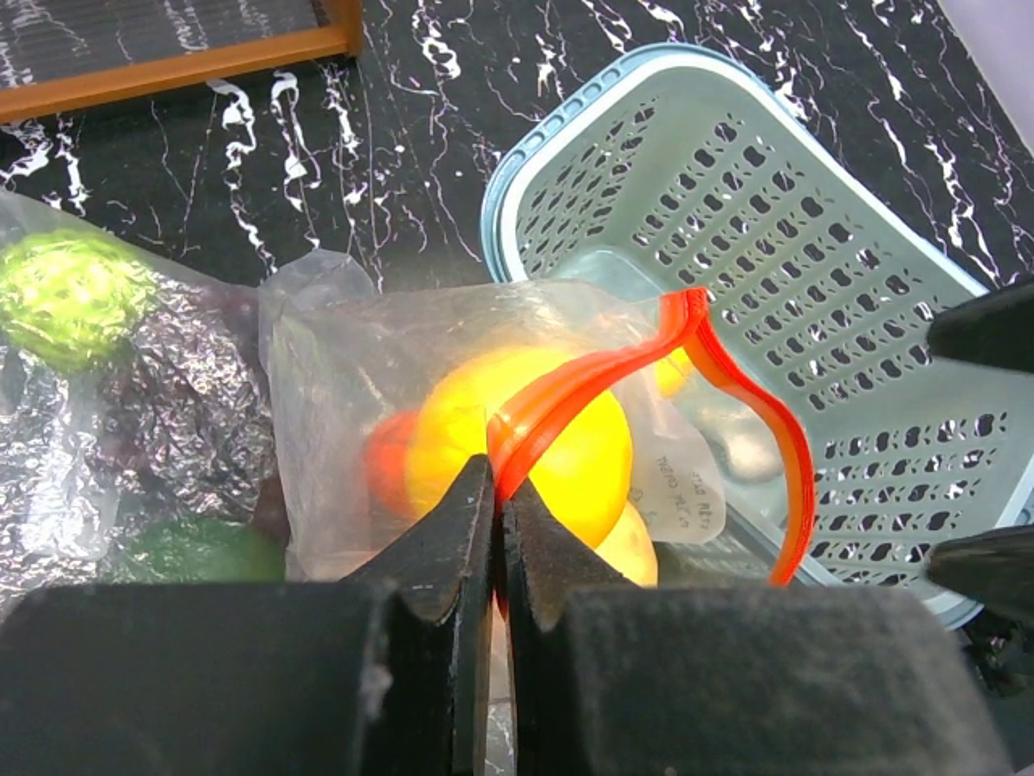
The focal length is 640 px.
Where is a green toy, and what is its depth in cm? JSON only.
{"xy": [76, 291], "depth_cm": 31.4}
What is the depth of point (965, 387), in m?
0.37
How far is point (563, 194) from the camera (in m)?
0.36
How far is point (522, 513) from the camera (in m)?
0.11
